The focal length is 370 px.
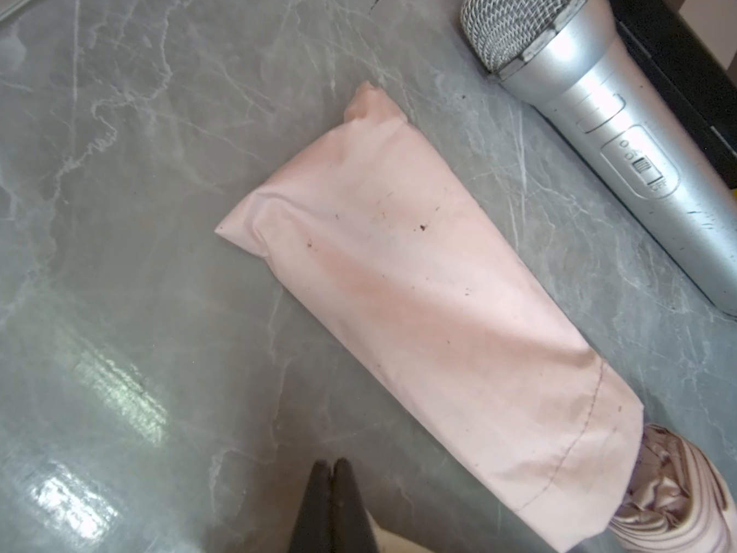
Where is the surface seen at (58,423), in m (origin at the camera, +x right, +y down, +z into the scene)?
(-0.107, 0.048, 0.117)

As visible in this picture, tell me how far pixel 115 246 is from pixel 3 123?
0.055m

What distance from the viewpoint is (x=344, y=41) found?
16.4 cm

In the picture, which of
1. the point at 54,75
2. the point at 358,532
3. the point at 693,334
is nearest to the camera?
the point at 358,532

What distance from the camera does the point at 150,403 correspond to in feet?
0.417

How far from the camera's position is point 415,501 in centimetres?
16.0

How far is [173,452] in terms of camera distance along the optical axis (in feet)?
0.422

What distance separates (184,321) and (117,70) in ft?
0.308

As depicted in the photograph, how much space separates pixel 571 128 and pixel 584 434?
12.5 cm

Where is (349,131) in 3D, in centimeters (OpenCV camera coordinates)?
(-0.8, -4.9, 13.1)

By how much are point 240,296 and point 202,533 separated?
82 millimetres

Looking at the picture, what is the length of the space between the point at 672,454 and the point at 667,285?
91mm

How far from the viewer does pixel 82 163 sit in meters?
0.125

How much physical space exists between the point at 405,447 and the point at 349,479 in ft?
0.267

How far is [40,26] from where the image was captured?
123 millimetres

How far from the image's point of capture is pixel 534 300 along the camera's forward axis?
16.6cm

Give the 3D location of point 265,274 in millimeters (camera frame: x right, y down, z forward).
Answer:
(-42, -1, 145)

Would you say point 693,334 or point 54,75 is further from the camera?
point 693,334

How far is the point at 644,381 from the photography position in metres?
0.208

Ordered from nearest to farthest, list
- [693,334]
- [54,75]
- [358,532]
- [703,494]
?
[358,532] → [54,75] → [703,494] → [693,334]

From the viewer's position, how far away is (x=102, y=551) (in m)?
0.119

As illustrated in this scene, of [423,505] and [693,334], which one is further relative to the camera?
[693,334]

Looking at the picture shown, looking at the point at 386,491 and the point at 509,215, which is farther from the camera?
the point at 509,215
